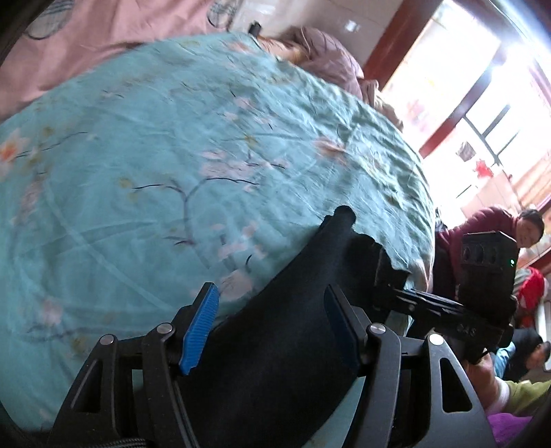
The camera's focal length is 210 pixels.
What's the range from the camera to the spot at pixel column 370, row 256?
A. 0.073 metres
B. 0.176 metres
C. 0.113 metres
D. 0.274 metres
B.
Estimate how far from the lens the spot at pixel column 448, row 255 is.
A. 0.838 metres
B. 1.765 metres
A.
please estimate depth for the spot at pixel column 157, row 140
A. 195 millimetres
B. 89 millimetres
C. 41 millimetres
A.
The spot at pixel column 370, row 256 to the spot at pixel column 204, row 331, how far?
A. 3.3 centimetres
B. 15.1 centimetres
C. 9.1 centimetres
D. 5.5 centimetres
B.
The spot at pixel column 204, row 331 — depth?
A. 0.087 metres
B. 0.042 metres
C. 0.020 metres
A.
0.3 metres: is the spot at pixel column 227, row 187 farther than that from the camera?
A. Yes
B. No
B.
